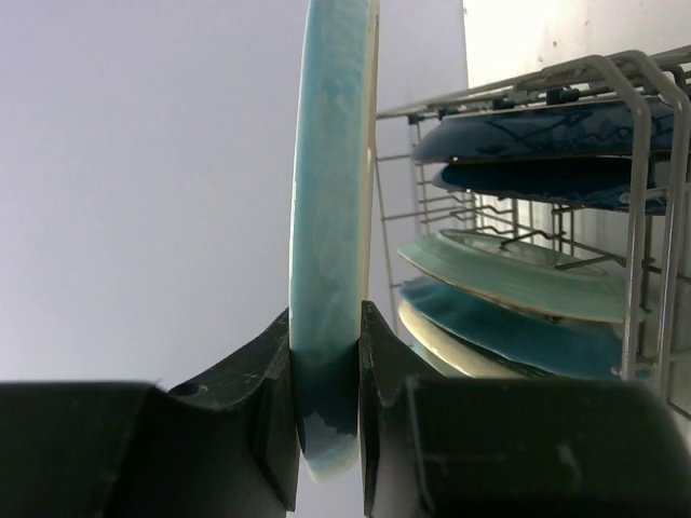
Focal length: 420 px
Prompt: I need the actual distance from the surface at 388,96 to the surface at 193,298, not the on-screen one. Give it in centimeters.
Response: 41.4

Prompt: From where this photo was taken, how far away is the surface at 193,298 in centimeters?
Response: 63.2

Prompt: How far is the surface at 528,24 from me, looking through this camera in centimeters?
Response: 46.4

Prompt: What's the camera depth reading for the surface at 230,166 in centimeters?
Response: 59.7

Prompt: How far into the scene is the surface at 388,96, counting from the camera in centimeters?
Response: 61.3

Prompt: Find the distance between the surface at 528,24 and the surface at 66,219. Give it in centimeters.
Response: 63.0

Prompt: The surface at 343,81 is how far from the camera in centimeters?
Response: 9.1

